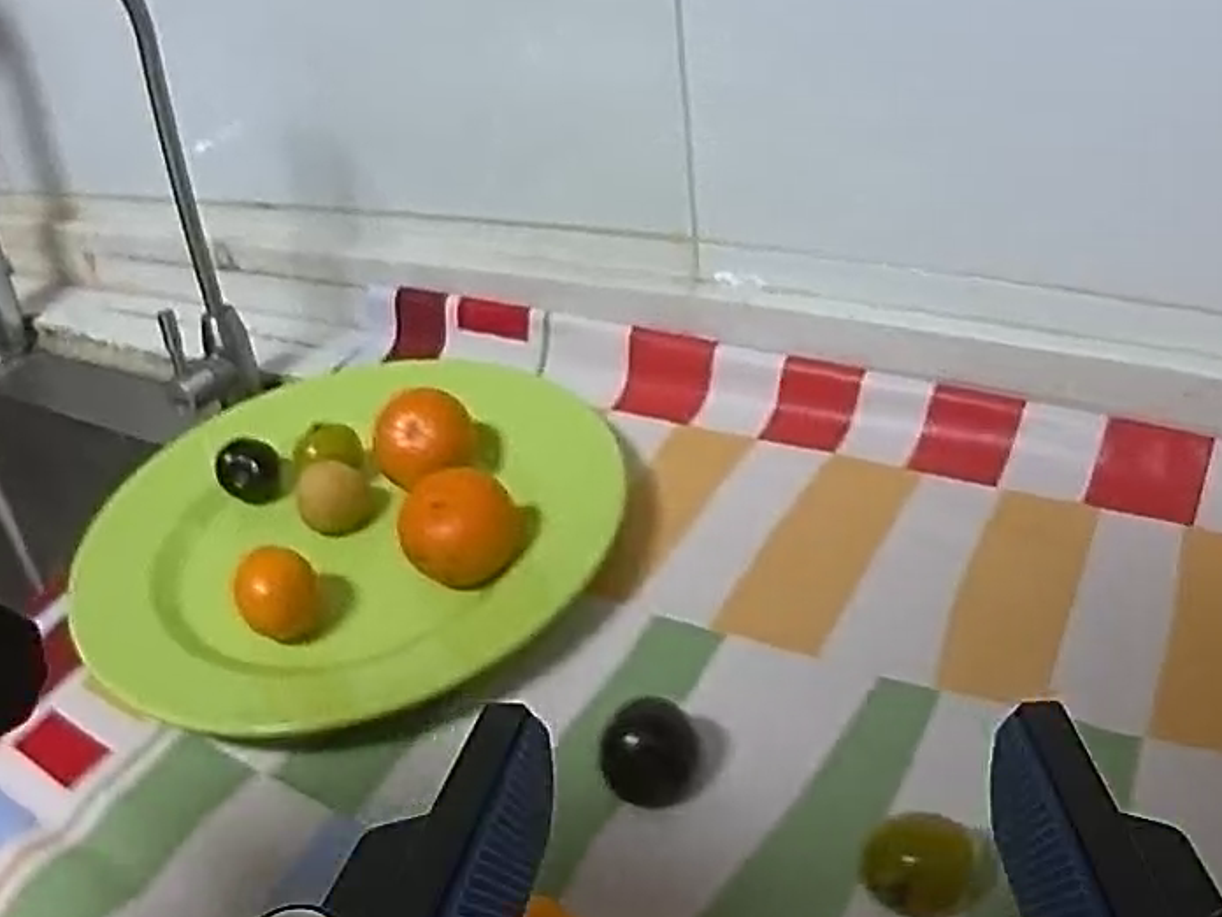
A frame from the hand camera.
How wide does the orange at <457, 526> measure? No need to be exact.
4 centimeters.
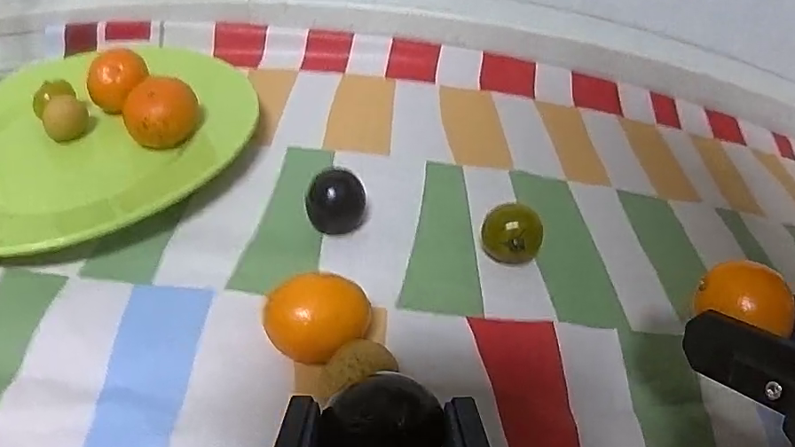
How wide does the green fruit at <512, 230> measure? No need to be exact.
3 centimeters.
